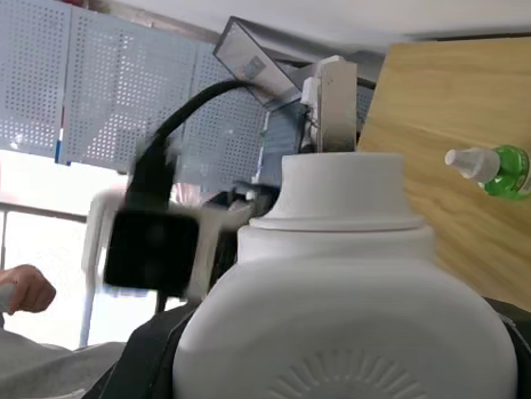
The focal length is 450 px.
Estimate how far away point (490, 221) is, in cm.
41.4
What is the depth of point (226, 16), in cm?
101.4
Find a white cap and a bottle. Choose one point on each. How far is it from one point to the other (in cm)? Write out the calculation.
White cap: at (477, 162), depth: about 36.3 cm
Bottle: at (505, 170), depth: about 36.9 cm
Gap in the image plane: about 2.6 cm
Depth gap = 36.9 - 36.3 = 0.6 cm
Distance = sqrt(gap in the image plane^2 + depth gap^2) = sqrt(2.6^2 + 0.6^2) = 2.7 cm
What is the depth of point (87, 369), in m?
0.716
